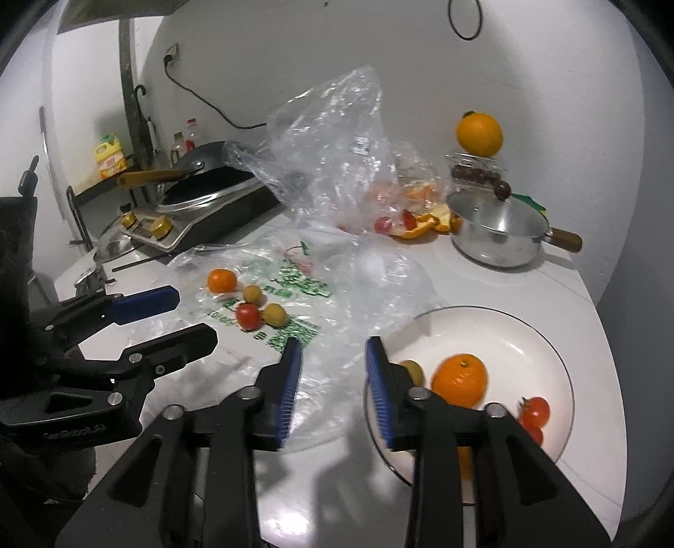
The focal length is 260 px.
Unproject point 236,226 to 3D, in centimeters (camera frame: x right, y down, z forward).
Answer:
(-19.7, -10.0, 50.3)

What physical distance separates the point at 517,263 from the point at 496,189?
0.109 m

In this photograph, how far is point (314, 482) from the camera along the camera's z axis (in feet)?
0.465

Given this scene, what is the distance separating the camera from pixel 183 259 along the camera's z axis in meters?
0.311

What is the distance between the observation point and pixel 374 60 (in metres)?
0.458

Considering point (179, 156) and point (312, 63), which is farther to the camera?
point (179, 156)

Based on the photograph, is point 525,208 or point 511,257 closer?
point 511,257

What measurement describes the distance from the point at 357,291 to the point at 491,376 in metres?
0.152

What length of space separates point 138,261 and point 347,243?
47.1 cm

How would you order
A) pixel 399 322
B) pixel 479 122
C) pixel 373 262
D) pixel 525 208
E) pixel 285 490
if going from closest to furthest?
pixel 285 490, pixel 399 322, pixel 373 262, pixel 525 208, pixel 479 122

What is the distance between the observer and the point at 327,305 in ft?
0.975

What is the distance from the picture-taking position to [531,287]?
0.905 feet

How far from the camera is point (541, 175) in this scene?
1.433ft

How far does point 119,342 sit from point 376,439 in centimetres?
35.4

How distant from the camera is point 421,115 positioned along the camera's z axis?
0.500 m

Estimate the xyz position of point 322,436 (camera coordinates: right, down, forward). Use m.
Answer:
(-0.008, 0.123, 0.172)

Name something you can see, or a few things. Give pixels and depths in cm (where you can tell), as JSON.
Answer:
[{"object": "crumpled clear bag", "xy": [337, 160]}, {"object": "white plate", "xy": [540, 341], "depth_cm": 17.6}, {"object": "lidded steel saucepan", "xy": [497, 238], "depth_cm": 28.5}]

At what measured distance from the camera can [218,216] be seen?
1.381 ft
